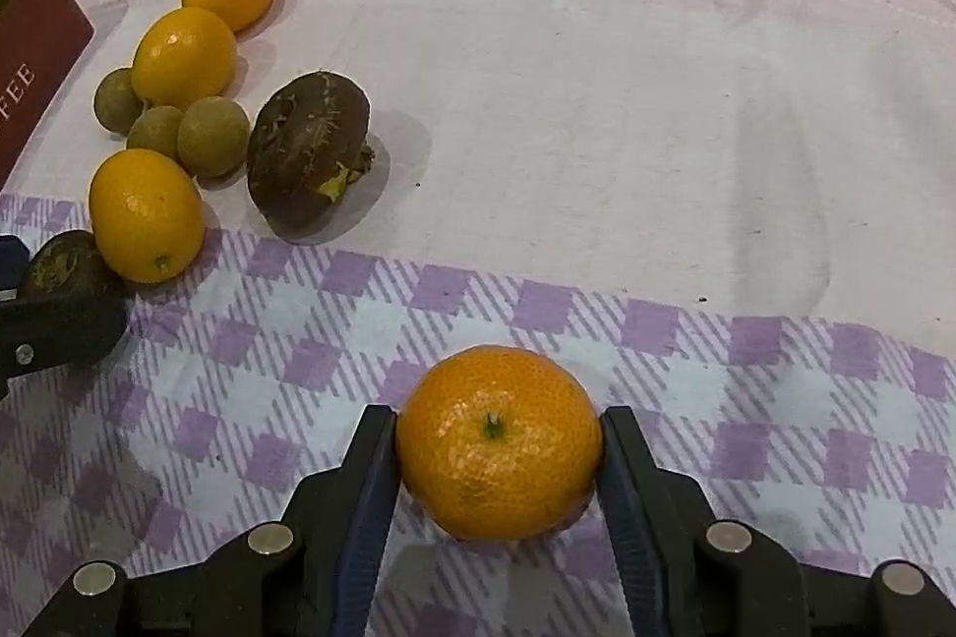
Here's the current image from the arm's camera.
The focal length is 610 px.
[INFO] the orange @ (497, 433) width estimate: 37 millimeters
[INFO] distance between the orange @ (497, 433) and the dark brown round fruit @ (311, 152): 83 millimeters
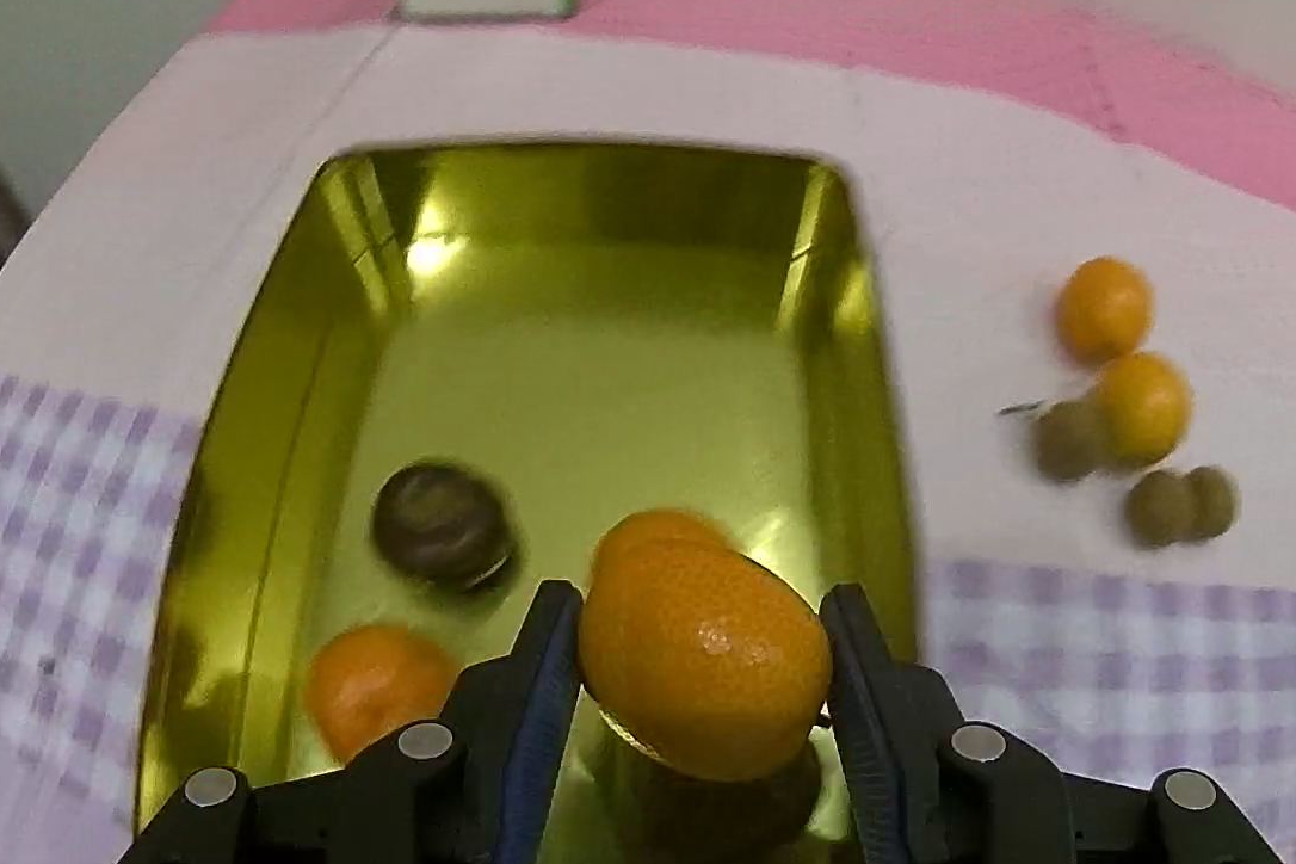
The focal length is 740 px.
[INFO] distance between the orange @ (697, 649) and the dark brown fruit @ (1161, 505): 182 millimeters
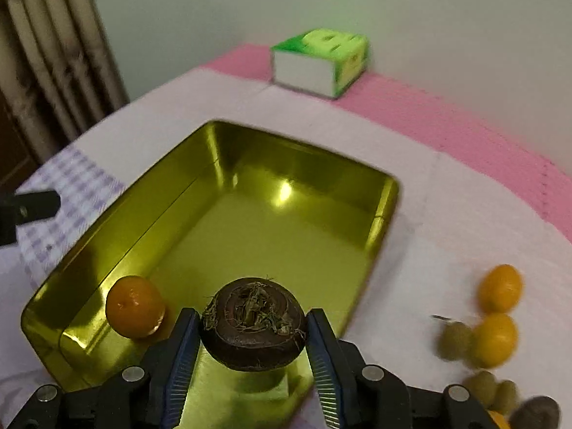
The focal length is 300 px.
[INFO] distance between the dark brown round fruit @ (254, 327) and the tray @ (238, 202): 166 millimeters
